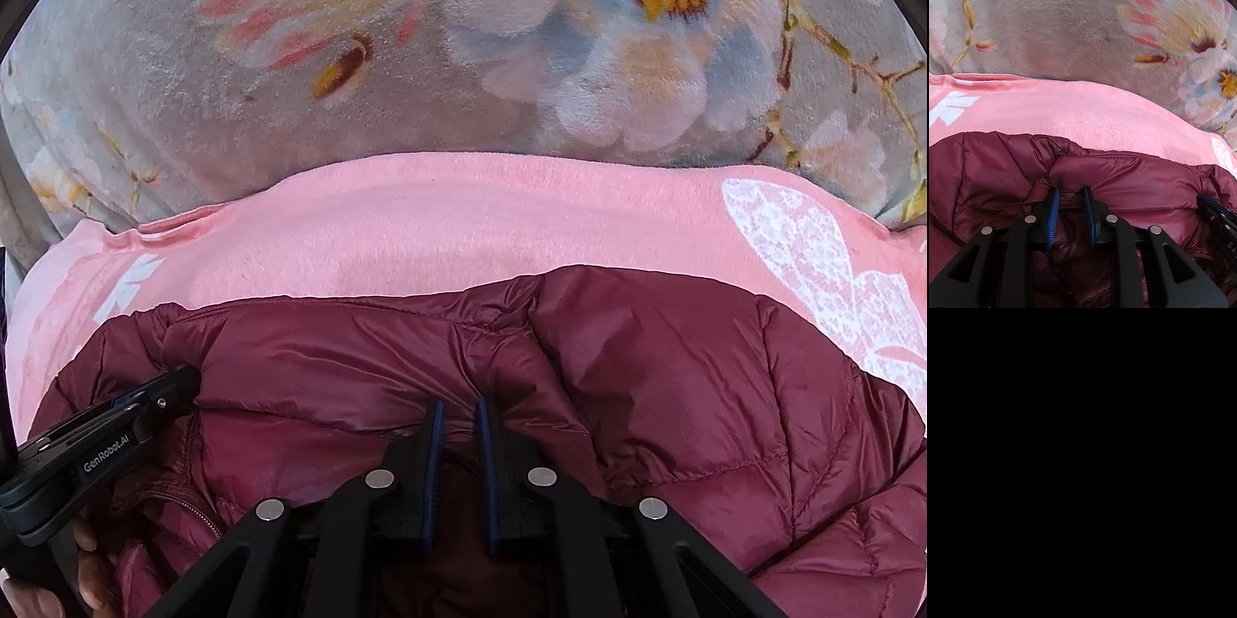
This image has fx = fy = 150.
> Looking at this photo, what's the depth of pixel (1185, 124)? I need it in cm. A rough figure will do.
24
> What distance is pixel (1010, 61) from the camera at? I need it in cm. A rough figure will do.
18
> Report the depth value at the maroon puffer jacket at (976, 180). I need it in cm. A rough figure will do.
9
